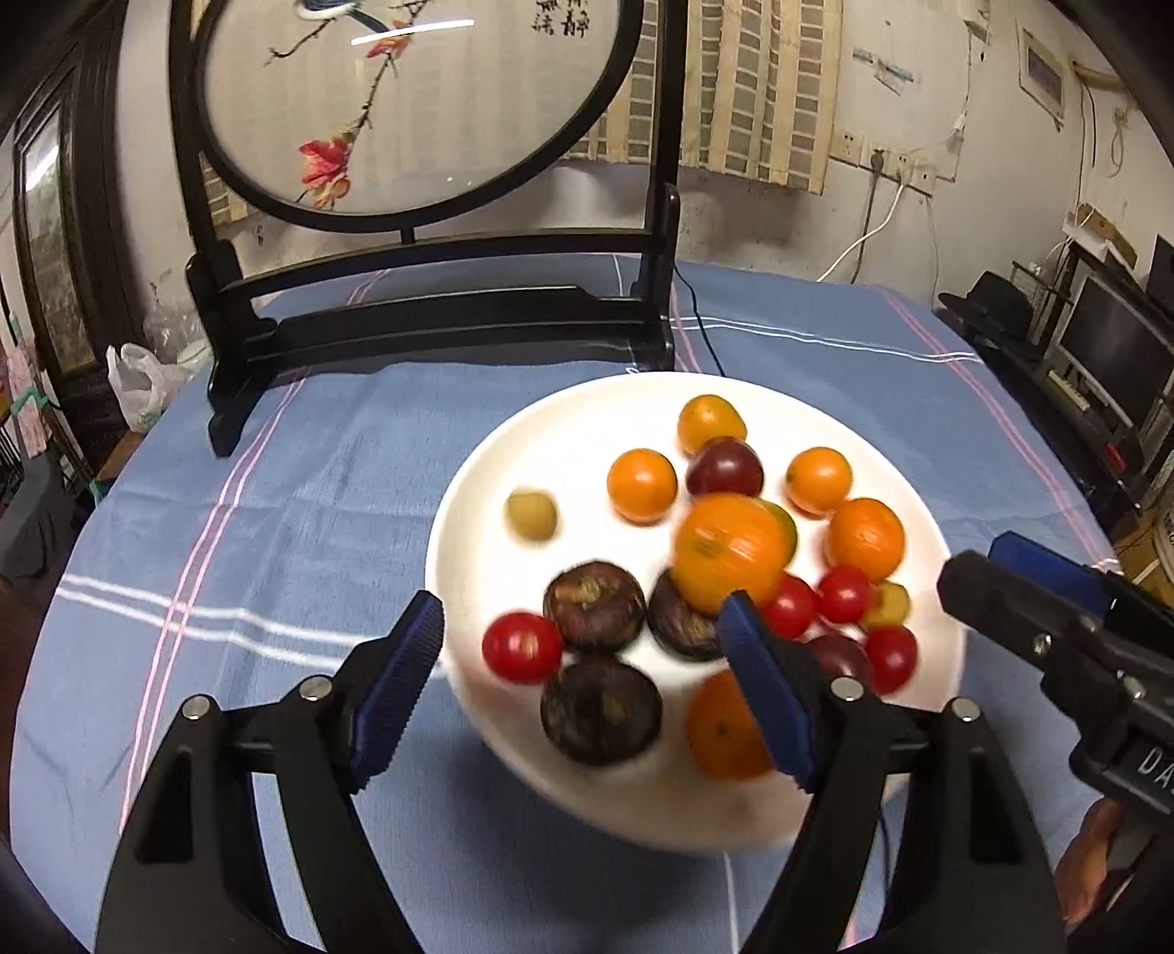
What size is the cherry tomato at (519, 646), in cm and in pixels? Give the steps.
Physical size ≈ 2.8 cm
Opposite edges: (482, 640), (561, 654)
Size in the image = √((561 - 482)² + (654 - 640)²) = 80 px
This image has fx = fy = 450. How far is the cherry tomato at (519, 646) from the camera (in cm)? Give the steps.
Distance = focal length · physical size / size in the image = 450 · 2.8 / 80 = 15.8 cm
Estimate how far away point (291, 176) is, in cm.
19.8
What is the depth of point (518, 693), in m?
0.15
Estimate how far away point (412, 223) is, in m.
0.24
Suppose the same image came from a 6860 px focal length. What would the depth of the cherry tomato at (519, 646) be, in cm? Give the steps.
Distance = focal length · physical size / size in the image = 6860 · 2.8 / 80 = 240.1 cm
